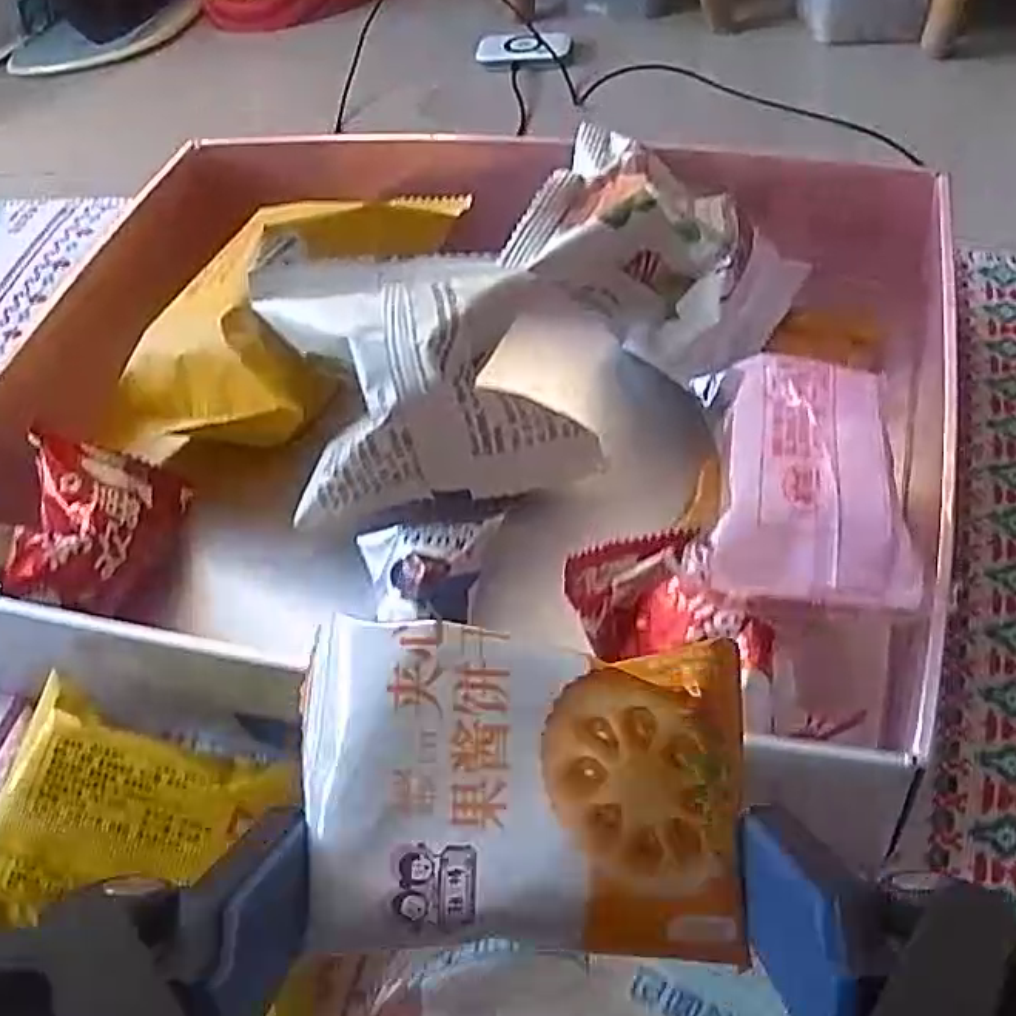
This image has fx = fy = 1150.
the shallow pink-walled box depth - 12.5 in
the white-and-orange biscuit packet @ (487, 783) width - 1.5 in
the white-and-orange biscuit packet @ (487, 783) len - 2.2 in
